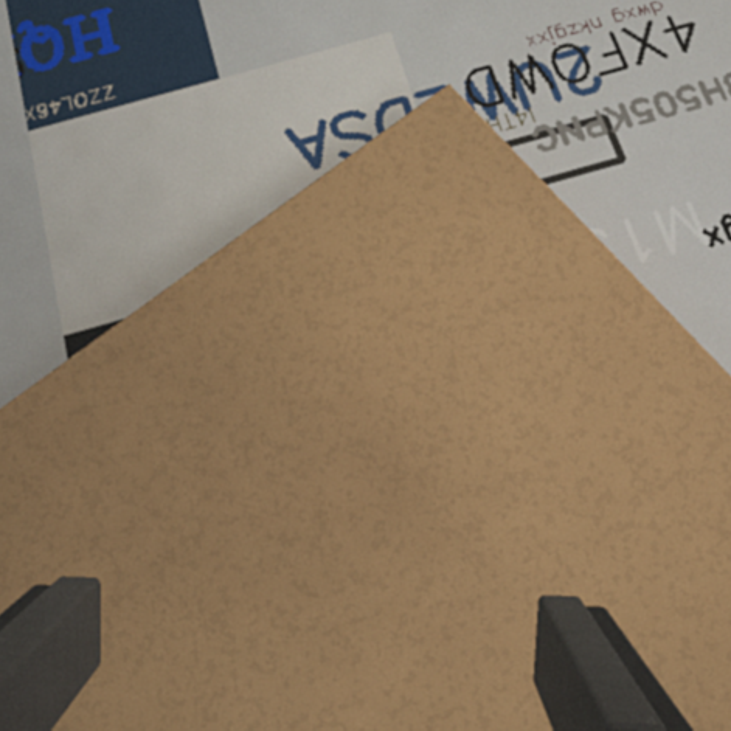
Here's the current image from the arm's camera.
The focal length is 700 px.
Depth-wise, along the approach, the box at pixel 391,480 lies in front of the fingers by 0.065 m.
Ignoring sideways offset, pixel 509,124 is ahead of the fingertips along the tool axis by 0.141 m.
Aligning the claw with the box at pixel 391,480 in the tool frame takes 0.012 m right and 0.005 m up.
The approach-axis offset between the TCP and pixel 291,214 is 0.090 m.
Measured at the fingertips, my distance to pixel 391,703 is 0.064 m.
